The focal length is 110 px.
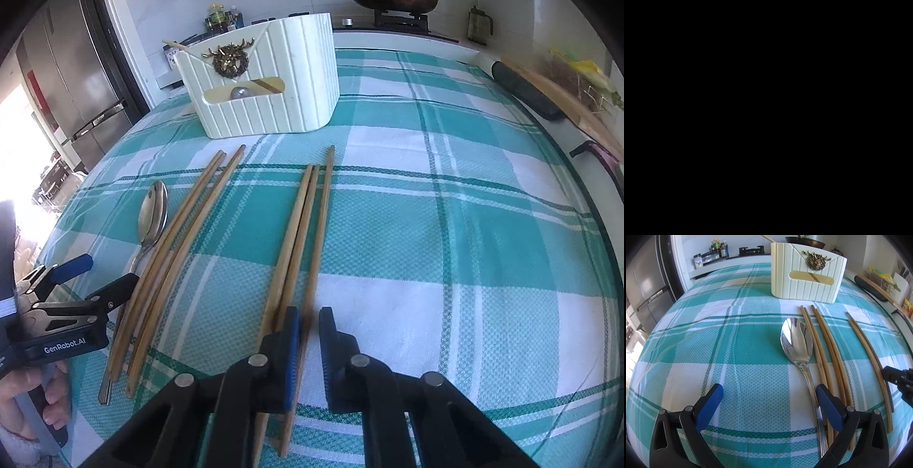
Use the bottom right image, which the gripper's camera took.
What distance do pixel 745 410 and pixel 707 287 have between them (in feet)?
1.326

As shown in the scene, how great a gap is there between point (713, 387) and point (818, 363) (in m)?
0.121

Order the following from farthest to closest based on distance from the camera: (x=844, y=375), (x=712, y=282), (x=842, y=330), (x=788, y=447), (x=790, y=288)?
(x=712, y=282) → (x=790, y=288) → (x=842, y=330) → (x=844, y=375) → (x=788, y=447)

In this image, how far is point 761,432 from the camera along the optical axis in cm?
8.6

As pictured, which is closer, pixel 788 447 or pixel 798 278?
pixel 788 447

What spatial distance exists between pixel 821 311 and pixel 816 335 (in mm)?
81

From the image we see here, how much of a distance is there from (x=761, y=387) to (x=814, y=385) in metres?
0.058

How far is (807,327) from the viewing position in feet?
0.529

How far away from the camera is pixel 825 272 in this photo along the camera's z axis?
0.153 m

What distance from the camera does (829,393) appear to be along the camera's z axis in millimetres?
86

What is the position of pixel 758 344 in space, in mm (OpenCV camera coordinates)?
(-14, -12, 146)

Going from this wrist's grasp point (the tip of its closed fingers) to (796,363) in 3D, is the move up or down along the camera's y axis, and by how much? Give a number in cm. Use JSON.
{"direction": "up", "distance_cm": 2.3}

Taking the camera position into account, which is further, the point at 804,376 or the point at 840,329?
the point at 840,329

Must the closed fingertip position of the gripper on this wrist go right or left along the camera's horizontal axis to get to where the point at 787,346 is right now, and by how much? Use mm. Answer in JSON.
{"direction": "right", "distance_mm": 22}

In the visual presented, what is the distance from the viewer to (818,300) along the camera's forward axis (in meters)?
0.210

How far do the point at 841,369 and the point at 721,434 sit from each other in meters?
0.156

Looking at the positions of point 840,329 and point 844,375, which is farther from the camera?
point 840,329

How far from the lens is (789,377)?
119 millimetres

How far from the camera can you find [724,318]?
182mm

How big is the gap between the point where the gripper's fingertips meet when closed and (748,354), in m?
0.041

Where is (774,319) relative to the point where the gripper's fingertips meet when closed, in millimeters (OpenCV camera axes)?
(11, -90, 45)

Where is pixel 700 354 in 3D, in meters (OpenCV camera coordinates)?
(-0.097, 0.002, 0.137)

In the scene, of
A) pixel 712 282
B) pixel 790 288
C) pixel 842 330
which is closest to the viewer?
pixel 842 330

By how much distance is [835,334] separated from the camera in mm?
157

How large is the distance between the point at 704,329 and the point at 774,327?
0.401 feet

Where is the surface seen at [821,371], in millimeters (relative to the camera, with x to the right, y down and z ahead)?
(62, 22, 118)

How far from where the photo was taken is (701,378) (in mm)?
117
